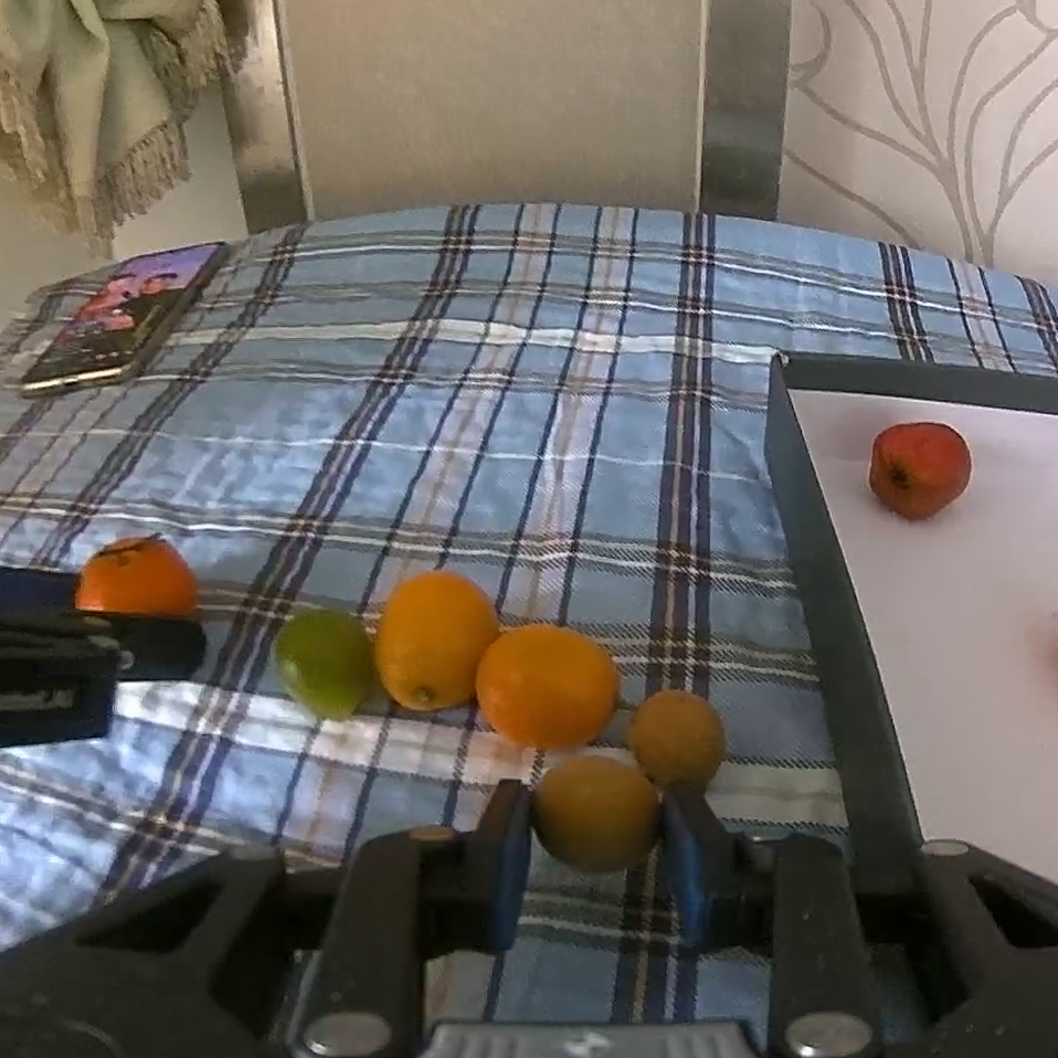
### Is the red fruit at (918, 475) closer to the camera or farther from it than the brownish-yellow fruit at (592, 804)?
farther

### From this view, does the orange at (550, 689) appear narrower than 16 millimeters? True or false?
false

### When the orange at (550, 689) is moved over to the brownish-yellow fruit at (592, 804), does it end up farther from the camera or closer to it?
closer

### From the camera's view, does the brownish-yellow fruit at (592, 804) sit to the right or to the left of the red fruit at (918, 475)?
left

### Which way along the image's horizontal axis does the red fruit at (918, 475) need to go to meet the orange at (550, 689)? Reply with left or right.
left

### Starting at the red fruit at (918, 475) in the picture, would you move down or up to reach the orange at (550, 689)?
down

